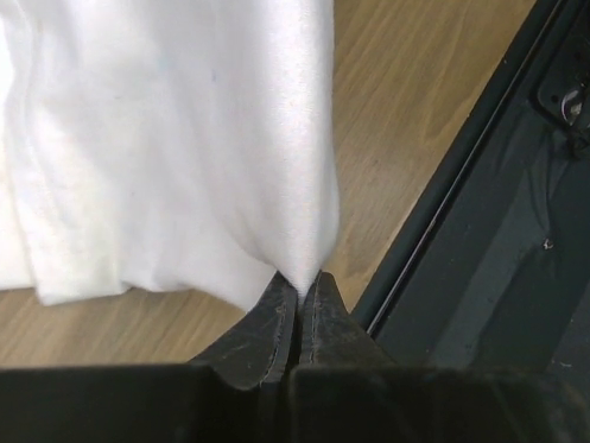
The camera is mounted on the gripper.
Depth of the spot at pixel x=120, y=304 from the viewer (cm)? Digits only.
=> 27.3
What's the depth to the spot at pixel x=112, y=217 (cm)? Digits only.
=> 25.8
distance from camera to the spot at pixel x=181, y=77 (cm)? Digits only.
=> 23.1
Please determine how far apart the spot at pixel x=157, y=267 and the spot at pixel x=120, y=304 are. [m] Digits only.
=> 0.041
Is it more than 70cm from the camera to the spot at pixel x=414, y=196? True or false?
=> False.
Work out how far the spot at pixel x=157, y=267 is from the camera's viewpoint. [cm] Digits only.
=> 25.3
